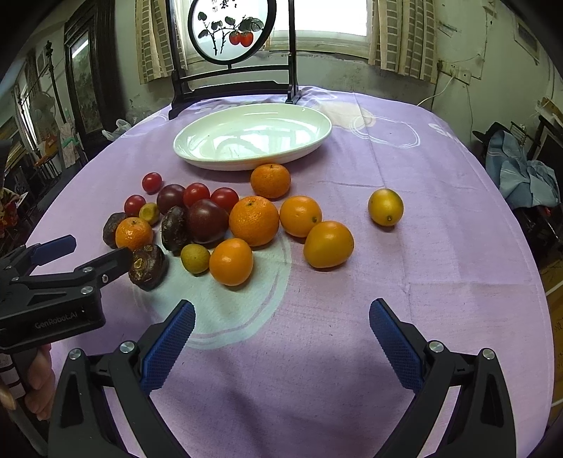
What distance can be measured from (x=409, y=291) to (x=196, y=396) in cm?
18.7

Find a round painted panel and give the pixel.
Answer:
(231, 31)

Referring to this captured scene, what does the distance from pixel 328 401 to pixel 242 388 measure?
0.058 meters

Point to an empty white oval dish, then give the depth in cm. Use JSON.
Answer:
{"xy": [210, 162], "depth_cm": 23.4}

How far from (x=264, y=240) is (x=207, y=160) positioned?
0.421ft

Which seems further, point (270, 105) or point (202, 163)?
point (270, 105)

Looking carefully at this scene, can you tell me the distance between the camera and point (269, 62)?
0.852 meters

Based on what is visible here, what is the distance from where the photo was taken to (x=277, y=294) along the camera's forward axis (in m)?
0.167

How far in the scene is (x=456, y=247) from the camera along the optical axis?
182mm

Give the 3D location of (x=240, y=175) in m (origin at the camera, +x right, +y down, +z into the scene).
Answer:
(-0.055, -0.083, 0.269)

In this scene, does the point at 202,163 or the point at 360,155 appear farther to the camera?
the point at 360,155

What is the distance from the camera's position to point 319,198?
0.782 feet

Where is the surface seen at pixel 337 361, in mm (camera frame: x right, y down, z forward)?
(38, 84, 130)

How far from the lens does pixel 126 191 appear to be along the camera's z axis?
0.879 ft

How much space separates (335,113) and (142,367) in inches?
19.84

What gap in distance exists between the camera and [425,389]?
0.141 ft

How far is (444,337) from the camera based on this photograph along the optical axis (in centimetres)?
12.8

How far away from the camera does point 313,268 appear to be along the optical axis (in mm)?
181

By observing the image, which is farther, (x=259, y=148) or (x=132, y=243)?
(x=259, y=148)
